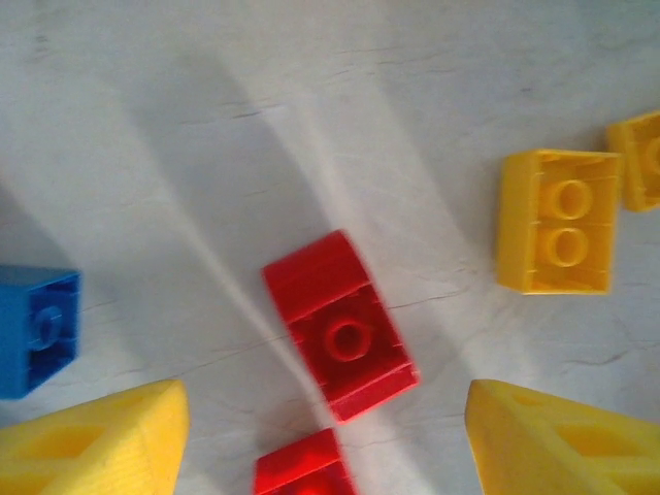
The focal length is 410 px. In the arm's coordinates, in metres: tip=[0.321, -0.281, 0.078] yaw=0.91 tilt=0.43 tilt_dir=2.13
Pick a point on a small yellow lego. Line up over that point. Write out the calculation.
Small yellow lego: at (633, 138)
Spot straight below the gripper: (308, 354)
Error right in the image ≈ 0.111 m
Error up in the image ≈ 0.070 m
Image right, in the arm's axes = (cos(yaw), sin(yaw)) = (cos(0.91), sin(0.91)) = (0.614, 0.790)
Image up, in the arm's axes = (-sin(yaw), cos(yaw)) = (-0.790, 0.614)
Move = error right * image right + error up * image up = 0.111 * (0.614, 0.790) + 0.070 * (-0.790, 0.614) = (0.013, 0.131) m
New position = tip + move = (0.321, -0.281) + (0.013, 0.131) = (0.334, -0.150) m
Distance to move = sqrt(0.013^2 + 0.131^2) = 0.132 m
Lined up already (within 0.02 m)? 0.132 >= 0.02, so no
